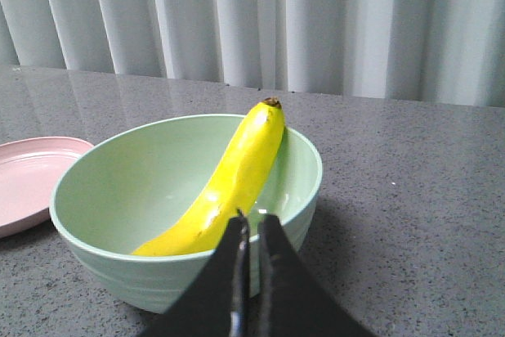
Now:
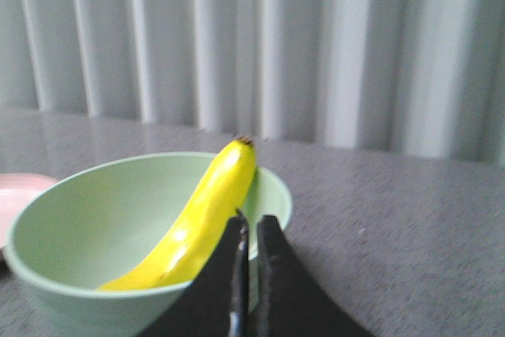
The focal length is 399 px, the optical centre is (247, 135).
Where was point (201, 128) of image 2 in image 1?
[225, 82]
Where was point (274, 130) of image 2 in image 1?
[300, 83]
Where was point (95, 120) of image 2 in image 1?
[120, 78]
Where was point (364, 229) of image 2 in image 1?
[396, 182]
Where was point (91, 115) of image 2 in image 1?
[117, 73]
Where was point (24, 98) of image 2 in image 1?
[50, 58]
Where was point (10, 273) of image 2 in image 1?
[57, 231]
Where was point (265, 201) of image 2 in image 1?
[296, 161]
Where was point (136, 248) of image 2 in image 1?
[171, 206]
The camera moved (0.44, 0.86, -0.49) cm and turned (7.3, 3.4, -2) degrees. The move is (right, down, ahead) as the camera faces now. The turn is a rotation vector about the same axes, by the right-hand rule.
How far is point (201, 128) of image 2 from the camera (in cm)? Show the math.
Same point in image 1: (225, 82)
Lens distortion: small
Without the rotation = (225, 82) rotated by (-7.3, -3.4, 2) degrees = (202, 132)
Parallax in y = 132 - 128 = 4 px, too small to triangulate
Estimated depth ≈ 79.1 cm
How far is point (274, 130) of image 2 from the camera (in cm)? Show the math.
Same point in image 1: (300, 83)
Lens distortion: small
Without the rotation = (300, 83) rotated by (-7.3, -3.4, 2) degrees = (277, 136)
Parallax in y = 136 - 130 = 6 px, too small to triangulate
Estimated depth ≈ 72.9 cm
